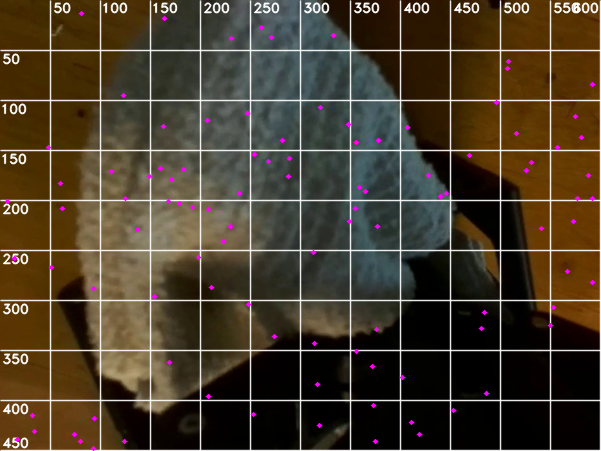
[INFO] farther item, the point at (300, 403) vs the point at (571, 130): point at (571, 130)
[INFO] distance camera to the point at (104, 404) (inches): 12
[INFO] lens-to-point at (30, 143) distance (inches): 10
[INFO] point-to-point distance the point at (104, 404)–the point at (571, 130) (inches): 13
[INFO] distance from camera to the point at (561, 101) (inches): 9
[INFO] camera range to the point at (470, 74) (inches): 9
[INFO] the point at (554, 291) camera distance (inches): 10
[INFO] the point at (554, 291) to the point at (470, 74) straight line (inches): 5
